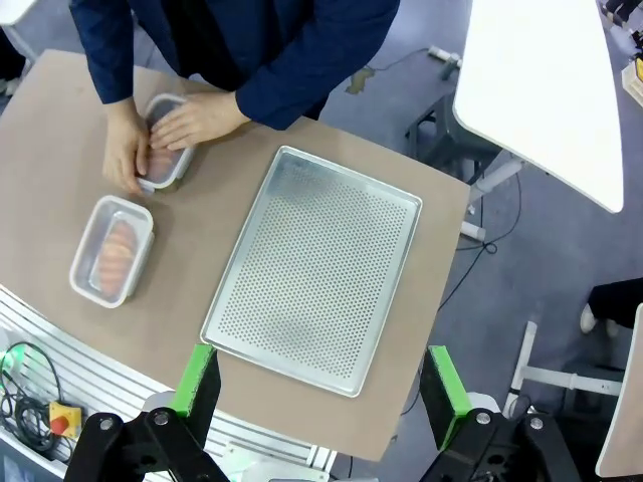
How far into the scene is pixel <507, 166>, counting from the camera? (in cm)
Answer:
Its depth is about 102.6 cm.
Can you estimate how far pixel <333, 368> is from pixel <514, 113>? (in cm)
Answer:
Best guess: 74.9 cm.
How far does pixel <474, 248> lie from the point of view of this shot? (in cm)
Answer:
Its depth is about 166.2 cm.
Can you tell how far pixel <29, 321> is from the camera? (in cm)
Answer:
Its depth is about 71.2 cm.
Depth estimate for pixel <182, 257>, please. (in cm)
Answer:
The depth is 65.0 cm.
